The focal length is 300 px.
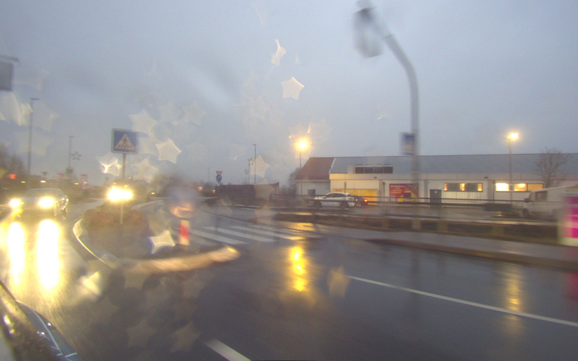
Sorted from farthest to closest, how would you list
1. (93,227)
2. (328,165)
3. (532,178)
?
1. (328,165)
2. (532,178)
3. (93,227)

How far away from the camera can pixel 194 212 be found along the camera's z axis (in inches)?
241

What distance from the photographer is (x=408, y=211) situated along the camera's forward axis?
12.9m

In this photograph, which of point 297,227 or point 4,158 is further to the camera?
point 4,158

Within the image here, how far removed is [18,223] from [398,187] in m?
35.5

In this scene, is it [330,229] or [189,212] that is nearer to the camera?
[189,212]

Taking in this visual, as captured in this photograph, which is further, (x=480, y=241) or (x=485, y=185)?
(x=485, y=185)

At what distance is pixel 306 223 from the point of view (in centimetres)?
1406

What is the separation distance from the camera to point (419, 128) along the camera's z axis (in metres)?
10.4

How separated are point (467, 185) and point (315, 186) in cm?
1973

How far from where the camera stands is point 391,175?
123ft

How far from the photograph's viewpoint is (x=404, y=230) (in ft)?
36.2

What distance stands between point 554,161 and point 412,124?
808 inches

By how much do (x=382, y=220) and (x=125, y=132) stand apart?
11288 mm

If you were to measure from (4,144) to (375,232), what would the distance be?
44.3 metres

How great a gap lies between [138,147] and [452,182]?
35.6 meters

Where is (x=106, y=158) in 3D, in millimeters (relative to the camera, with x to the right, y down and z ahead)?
(-6170, -688, 10395)

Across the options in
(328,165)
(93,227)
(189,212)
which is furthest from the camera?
(328,165)

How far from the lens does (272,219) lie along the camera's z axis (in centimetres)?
1518

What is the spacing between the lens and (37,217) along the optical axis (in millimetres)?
16211

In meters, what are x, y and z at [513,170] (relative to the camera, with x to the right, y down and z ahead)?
(26.13, -1.02, 34.23)

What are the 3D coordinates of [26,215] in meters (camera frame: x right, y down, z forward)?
(-13.75, 1.86, 16.02)

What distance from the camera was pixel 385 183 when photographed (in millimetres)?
37759
